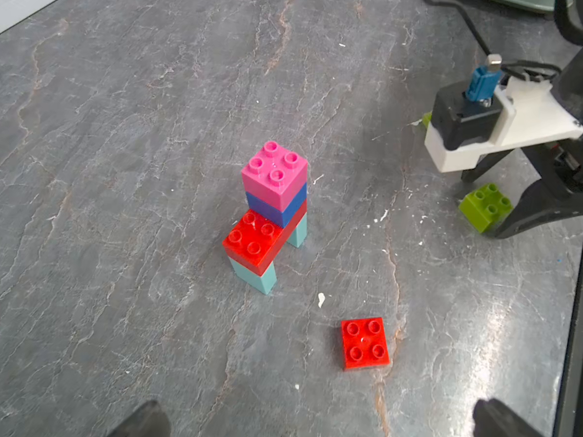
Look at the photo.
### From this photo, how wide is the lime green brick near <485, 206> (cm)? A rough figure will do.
roughly 4 cm

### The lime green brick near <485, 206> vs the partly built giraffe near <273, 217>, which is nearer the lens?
The partly built giraffe is nearer the lens.

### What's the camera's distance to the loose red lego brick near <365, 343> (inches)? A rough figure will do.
The camera is 9 in from the loose red lego brick near <365, 343>.

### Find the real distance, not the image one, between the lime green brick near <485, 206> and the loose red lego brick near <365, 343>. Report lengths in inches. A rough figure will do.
roughly 6 in

